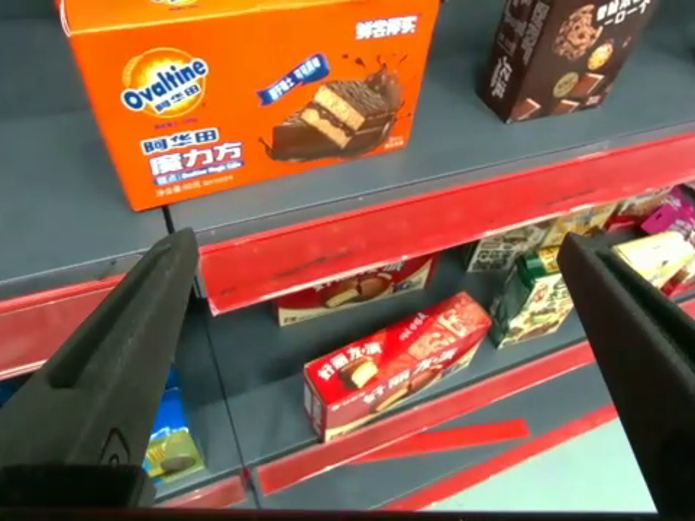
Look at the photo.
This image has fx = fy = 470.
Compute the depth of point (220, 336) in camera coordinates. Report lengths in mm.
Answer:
I'd say 645 millimetres.
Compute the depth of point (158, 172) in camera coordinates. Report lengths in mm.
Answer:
Maybe 241 millimetres.
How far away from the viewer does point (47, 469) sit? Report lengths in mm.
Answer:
Approximately 60 millimetres.
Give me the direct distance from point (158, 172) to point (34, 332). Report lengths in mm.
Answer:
My estimate is 99 millimetres.
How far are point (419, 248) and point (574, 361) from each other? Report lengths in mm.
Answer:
Best guess: 508 millimetres.
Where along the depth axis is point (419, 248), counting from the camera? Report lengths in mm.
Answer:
Somewhere near 302 millimetres.
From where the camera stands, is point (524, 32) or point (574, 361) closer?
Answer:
Going with point (524, 32).
